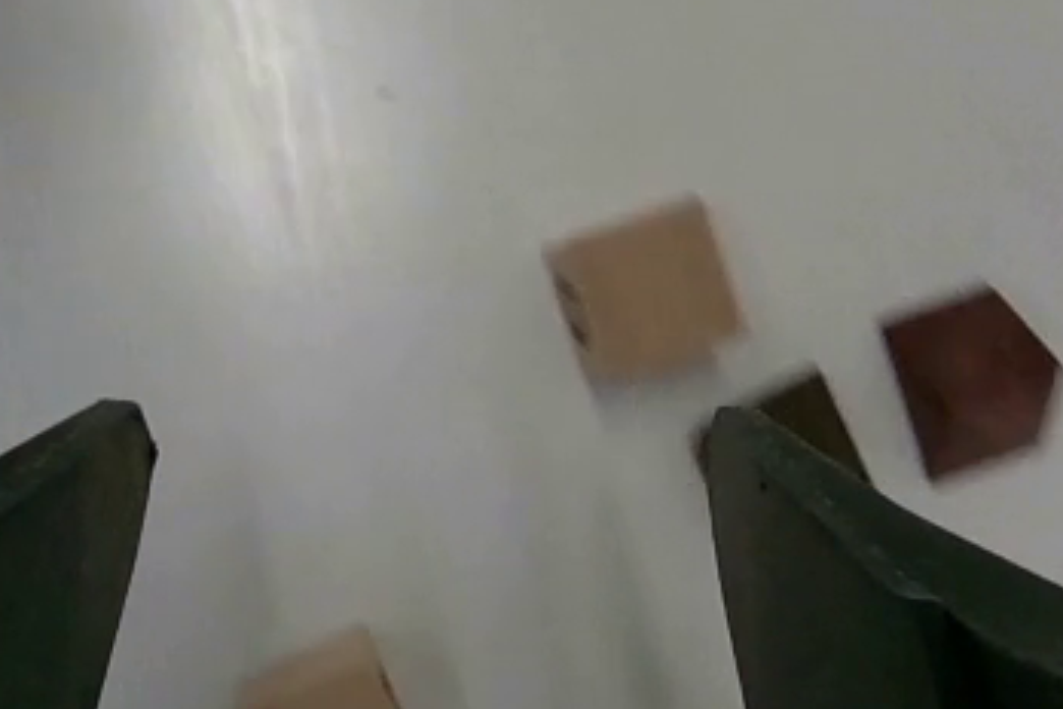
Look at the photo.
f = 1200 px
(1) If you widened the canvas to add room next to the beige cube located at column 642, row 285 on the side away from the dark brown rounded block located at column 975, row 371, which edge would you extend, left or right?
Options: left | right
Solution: left
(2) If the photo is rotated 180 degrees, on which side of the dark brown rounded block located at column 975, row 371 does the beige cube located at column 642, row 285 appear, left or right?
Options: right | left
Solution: right
